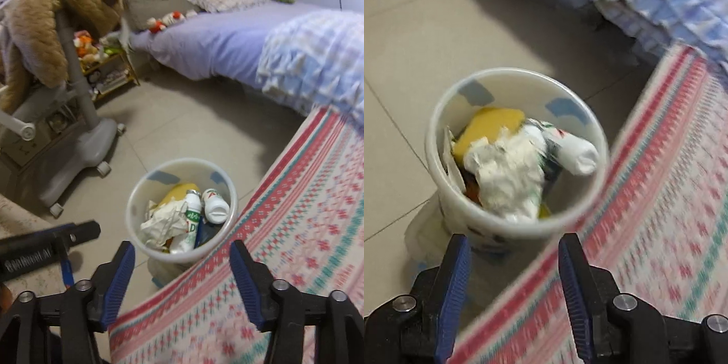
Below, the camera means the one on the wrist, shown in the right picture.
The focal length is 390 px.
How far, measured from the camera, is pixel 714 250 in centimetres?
31.5

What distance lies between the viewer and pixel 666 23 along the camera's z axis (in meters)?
0.481

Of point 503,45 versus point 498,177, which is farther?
point 503,45

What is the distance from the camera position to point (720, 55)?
1.488 feet

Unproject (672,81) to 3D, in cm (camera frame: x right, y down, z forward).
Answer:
(18.3, -14.0, 41.9)

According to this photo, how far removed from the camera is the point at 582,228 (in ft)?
0.962

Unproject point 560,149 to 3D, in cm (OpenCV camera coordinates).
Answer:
(1.6, -3.4, 33.9)

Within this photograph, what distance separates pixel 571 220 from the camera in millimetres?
294

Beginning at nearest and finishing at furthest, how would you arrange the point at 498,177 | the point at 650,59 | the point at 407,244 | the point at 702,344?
1. the point at 702,344
2. the point at 498,177
3. the point at 407,244
4. the point at 650,59

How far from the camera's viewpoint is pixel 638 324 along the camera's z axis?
0.215ft

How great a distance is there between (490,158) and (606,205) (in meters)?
0.117

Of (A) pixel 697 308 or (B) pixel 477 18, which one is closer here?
(A) pixel 697 308

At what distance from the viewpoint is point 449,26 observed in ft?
2.598

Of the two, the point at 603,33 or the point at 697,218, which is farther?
the point at 603,33

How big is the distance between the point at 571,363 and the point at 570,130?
25.5cm

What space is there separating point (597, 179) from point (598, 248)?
0.075 m

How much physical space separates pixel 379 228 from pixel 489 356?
40.0cm

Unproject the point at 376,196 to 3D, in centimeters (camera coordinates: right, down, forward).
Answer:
(-31.6, 3.1, 54.4)

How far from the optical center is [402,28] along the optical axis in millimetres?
745

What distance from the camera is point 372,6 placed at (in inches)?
29.85

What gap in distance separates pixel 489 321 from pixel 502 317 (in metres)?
0.012

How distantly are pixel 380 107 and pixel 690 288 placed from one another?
0.668 m

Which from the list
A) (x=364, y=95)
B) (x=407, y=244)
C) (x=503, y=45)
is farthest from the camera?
(x=503, y=45)
